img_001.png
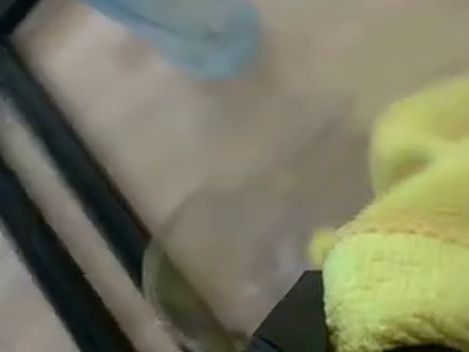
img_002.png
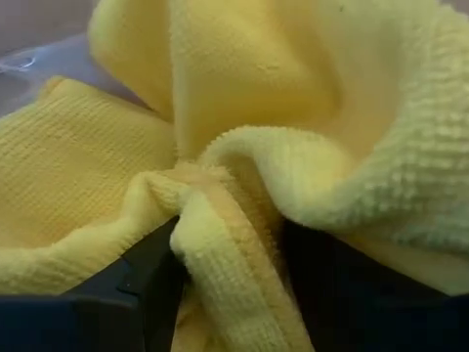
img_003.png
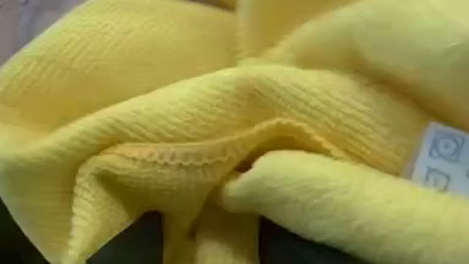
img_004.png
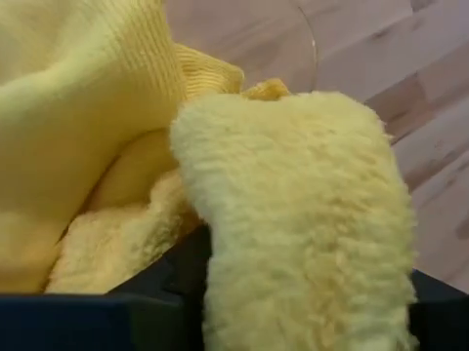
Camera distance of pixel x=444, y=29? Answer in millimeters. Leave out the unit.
270
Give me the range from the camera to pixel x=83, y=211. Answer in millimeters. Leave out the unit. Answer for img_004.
139
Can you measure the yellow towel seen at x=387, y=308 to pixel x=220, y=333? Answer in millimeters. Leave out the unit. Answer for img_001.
244
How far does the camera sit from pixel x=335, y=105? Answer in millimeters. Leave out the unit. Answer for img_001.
298
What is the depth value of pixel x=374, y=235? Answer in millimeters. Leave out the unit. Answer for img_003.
77
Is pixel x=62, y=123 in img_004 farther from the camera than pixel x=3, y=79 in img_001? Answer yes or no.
No.
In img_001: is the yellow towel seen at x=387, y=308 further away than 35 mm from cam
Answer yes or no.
Yes.
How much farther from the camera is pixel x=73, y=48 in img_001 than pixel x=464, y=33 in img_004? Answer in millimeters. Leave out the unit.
96
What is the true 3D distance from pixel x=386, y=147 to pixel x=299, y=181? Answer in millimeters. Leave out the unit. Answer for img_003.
23
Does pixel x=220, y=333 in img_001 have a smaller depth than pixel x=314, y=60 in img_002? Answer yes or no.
No.
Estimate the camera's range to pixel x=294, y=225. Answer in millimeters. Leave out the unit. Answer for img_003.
86
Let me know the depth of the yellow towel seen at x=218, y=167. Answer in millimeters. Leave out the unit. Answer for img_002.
96
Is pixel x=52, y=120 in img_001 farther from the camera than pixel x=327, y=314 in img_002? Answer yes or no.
Yes.
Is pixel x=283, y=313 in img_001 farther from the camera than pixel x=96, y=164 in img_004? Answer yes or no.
No.
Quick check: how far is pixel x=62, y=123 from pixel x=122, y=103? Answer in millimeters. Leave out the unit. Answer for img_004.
23
